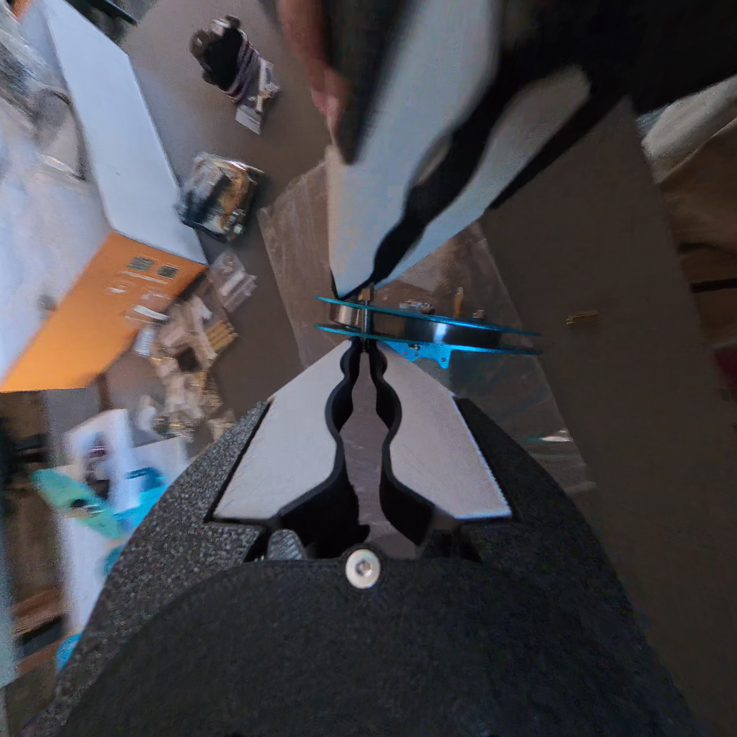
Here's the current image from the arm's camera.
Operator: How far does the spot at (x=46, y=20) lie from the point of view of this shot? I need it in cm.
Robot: about 30.8 cm
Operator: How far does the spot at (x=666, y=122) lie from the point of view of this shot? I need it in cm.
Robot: about 28.1 cm
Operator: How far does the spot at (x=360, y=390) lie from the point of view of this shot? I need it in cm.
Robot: about 25.4 cm
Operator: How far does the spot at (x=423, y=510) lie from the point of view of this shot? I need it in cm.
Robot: about 6.7 cm
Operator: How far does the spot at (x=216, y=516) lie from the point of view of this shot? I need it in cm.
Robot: about 6.3 cm
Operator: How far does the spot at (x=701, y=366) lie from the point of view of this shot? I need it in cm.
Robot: about 16.9 cm
